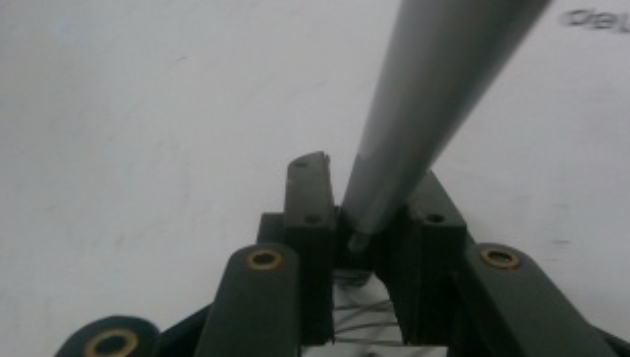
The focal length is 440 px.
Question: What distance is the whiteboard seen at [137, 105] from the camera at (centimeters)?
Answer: 18.9 cm.

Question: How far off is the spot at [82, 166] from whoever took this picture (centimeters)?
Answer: 19.1 cm.

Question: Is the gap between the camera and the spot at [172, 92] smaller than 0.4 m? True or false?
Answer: True.

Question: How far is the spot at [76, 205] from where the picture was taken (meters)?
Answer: 0.184 m.

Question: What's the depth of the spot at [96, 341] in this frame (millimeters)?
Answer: 58 mm.

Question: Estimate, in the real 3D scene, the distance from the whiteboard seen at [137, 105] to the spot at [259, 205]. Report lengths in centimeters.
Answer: 8.4 cm.

